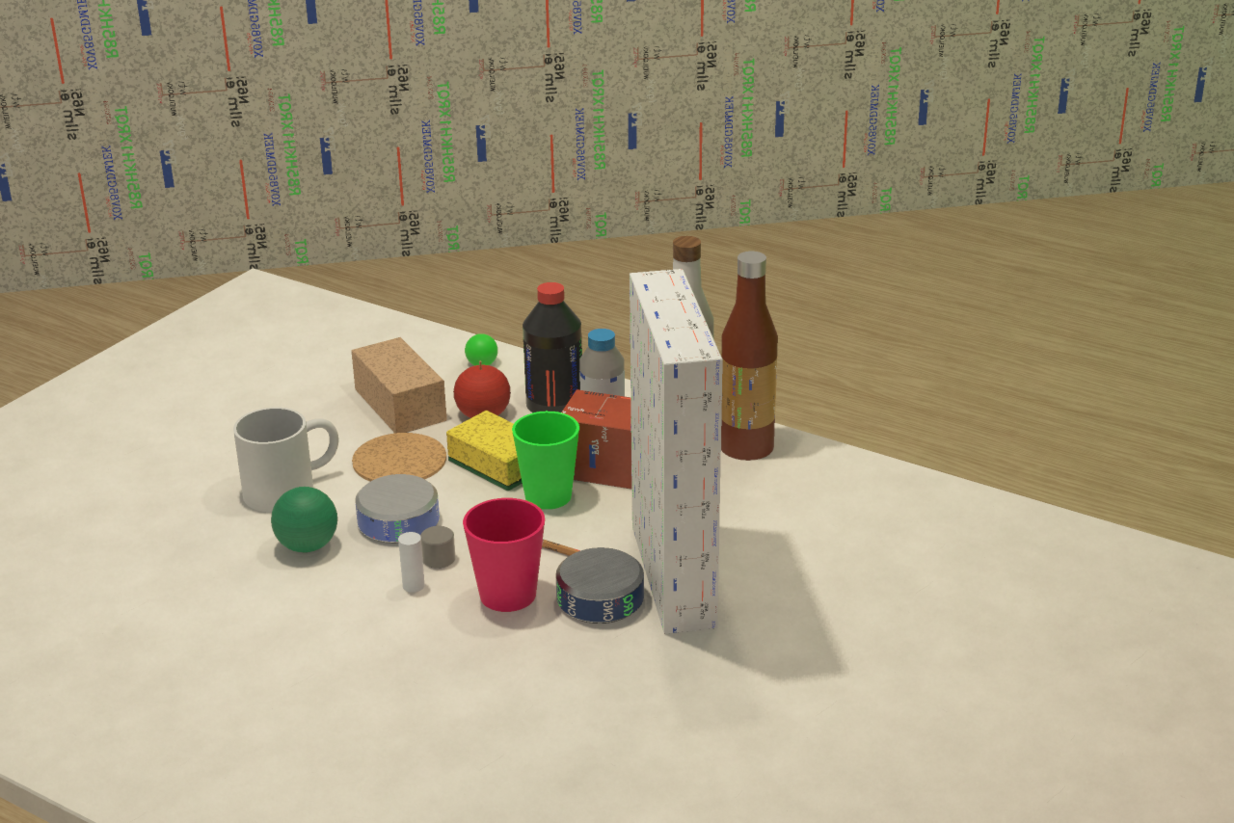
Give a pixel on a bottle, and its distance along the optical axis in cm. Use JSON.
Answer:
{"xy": [551, 351], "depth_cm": 200.9}

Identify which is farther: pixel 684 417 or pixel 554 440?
pixel 554 440

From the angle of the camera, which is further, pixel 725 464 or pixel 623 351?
pixel 623 351

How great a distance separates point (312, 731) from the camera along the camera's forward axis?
1.587m

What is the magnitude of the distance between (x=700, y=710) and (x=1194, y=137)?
3.617 meters

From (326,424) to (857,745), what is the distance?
2.244 ft

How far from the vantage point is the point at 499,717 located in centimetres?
160.1

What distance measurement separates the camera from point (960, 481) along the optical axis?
1.925 m

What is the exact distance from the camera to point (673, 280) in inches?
66.67

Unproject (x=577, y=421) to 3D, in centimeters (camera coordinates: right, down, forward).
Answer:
(-4.1, 1.1, 189.9)

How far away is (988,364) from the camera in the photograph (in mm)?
3994

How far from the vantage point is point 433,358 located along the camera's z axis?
217.7cm

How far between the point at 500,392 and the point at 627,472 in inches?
7.83

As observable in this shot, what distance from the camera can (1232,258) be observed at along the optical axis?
4.442m

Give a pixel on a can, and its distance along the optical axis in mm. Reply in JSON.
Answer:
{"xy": [600, 585], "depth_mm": 1711}

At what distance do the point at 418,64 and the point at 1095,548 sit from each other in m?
2.811

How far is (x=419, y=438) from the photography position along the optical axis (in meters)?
2.010

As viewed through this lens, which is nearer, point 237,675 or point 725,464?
point 237,675

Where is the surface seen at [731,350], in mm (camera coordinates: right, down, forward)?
(121, -65, 1908)
